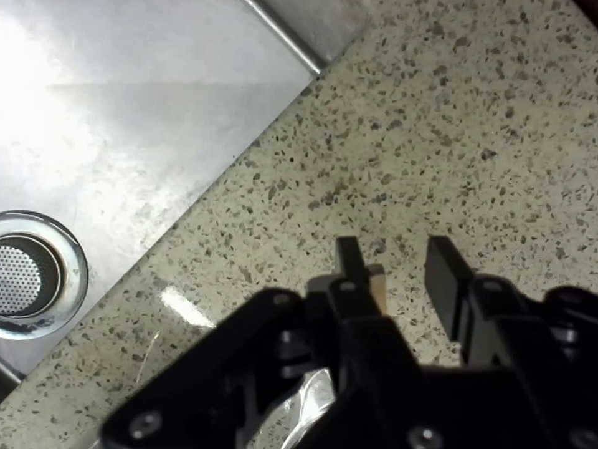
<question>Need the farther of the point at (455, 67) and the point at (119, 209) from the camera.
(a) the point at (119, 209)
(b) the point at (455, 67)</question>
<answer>(a)</answer>
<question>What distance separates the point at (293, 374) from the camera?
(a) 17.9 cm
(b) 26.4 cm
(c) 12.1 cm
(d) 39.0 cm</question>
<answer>(c)</answer>
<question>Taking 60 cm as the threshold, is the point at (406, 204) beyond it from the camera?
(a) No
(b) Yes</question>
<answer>(a)</answer>
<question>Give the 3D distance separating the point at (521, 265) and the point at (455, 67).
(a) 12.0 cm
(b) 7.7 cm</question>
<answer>(a)</answer>
